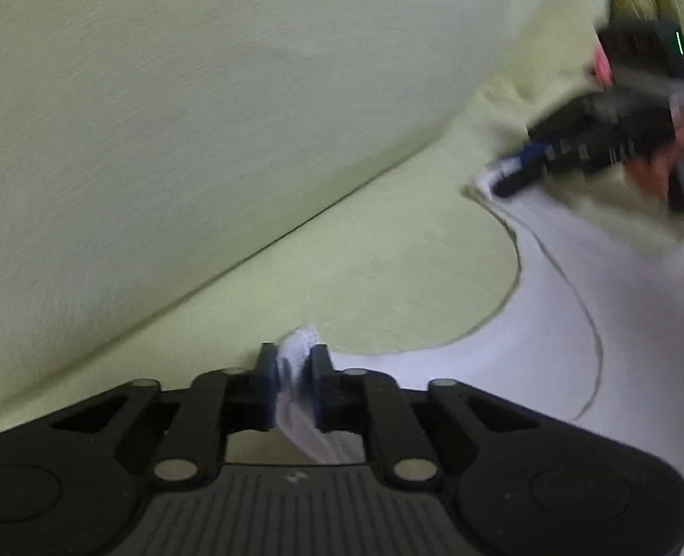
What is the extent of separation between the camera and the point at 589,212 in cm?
29.3

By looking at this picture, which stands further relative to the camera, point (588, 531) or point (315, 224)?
point (315, 224)

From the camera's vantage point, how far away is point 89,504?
0.145ft

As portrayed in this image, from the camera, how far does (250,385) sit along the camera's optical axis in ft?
0.352

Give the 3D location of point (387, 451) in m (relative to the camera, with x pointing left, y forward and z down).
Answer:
(-0.009, 0.069, 0.031)

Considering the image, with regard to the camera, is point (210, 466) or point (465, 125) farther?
point (465, 125)

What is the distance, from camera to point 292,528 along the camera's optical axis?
0.048 metres

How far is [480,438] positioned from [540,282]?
19.1 centimetres

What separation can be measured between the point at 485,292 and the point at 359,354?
0.085m

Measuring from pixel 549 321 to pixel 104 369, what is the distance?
0.762 ft

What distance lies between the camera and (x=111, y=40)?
9.6 cm

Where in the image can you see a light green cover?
[140, 95]

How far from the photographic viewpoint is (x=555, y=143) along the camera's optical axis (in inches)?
10.25

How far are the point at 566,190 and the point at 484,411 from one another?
11.39 inches

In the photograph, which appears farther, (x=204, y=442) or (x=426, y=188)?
(x=426, y=188)

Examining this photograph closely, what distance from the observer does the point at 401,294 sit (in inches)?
8.47

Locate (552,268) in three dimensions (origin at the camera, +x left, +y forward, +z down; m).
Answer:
(-0.138, 0.244, -0.005)

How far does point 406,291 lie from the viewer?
21.7 centimetres
